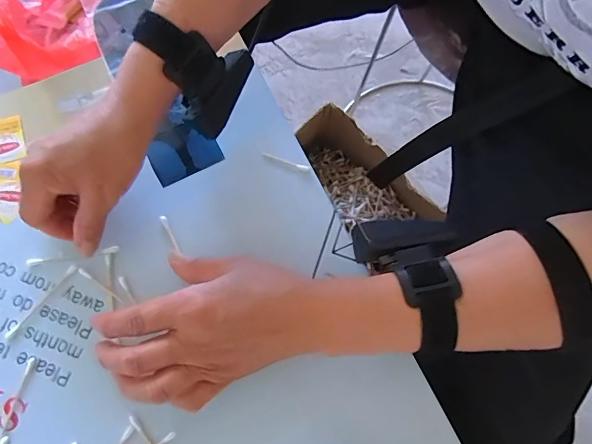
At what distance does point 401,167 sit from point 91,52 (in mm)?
511

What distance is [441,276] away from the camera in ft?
0.909

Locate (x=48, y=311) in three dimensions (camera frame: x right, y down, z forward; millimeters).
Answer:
(-195, 70, 310)

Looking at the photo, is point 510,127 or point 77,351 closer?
point 77,351

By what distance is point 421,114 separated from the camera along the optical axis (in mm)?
907

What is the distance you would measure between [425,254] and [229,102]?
0.190 metres

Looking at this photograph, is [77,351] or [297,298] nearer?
[297,298]

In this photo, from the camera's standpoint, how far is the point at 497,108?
352mm

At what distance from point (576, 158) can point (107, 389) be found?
381mm

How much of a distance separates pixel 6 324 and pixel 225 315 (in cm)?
18.6

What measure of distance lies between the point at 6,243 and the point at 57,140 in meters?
0.120

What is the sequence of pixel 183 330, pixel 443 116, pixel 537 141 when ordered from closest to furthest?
pixel 183 330, pixel 537 141, pixel 443 116

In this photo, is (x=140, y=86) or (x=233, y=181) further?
(x=233, y=181)

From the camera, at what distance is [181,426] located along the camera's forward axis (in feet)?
0.948

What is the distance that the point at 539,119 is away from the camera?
1.089 ft

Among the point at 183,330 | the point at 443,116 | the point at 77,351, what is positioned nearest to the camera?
the point at 183,330

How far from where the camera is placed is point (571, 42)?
0.225 m

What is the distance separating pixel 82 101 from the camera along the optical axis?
1.190ft

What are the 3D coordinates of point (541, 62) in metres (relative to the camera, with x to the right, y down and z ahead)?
(0.184, -0.121, 0.331)

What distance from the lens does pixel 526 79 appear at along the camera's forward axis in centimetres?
33.8

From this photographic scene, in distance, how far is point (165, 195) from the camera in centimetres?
34.3

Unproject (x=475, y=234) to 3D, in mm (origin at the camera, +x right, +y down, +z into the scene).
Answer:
(132, 9, 322)

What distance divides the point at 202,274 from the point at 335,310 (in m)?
0.099
